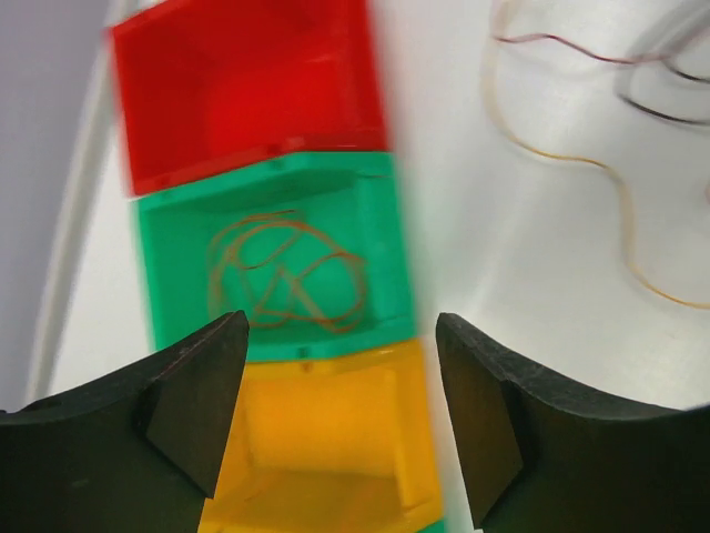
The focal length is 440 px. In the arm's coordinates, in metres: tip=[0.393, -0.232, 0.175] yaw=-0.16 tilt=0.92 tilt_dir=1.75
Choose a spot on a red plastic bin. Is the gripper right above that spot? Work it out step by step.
Red plastic bin: at (233, 83)
Going straight down, the gripper lands at: (445, 287)
Offset right in the picture ≈ -0.166 m
Offset up in the picture ≈ 0.159 m
Picture right, in the arm's axes = (cos(yaw), sin(yaw)) = (cos(-0.16), sin(-0.16)) = (0.987, -0.159)
Picture up, in the arm's axes = (-sin(yaw), cos(yaw)) = (0.159, 0.987)
Move = offset right * picture right + offset up * picture up = -0.166 * (0.987, -0.159) + 0.159 * (0.159, 0.987) = (-0.139, 0.183) m
Goal = tip + move = (0.393, -0.232) + (-0.139, 0.183) = (0.254, -0.049) m
Length of the move = sqrt((-0.139)^2 + 0.183^2) = 0.230 m
Lined up (within 0.02 m)? 0.230 >= 0.02, so no
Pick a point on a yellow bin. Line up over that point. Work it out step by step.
Yellow bin: at (331, 449)
Going straight down, the gripper lands at: (445, 287)
Offset right in the picture ≈ -0.090 m
Offset up in the picture ≈ -0.131 m
Picture right, in the arm's axes = (cos(yaw), sin(yaw)) = (cos(-0.16), sin(-0.16)) = (0.987, -0.159)
Picture up, in the arm's axes = (-sin(yaw), cos(yaw)) = (0.159, 0.987)
Move = offset right * picture right + offset up * picture up = -0.090 * (0.987, -0.159) + (-0.131) * (0.159, 0.987) = (-0.110, -0.115) m
Goal = tip + move = (0.393, -0.232) + (-0.110, -0.115) = (0.283, -0.347) m
Length of the move = sqrt((-0.110)^2 + (-0.115)^2) = 0.159 m
Lined up before the move (within 0.02 m)? 0.159 >= 0.02, so no
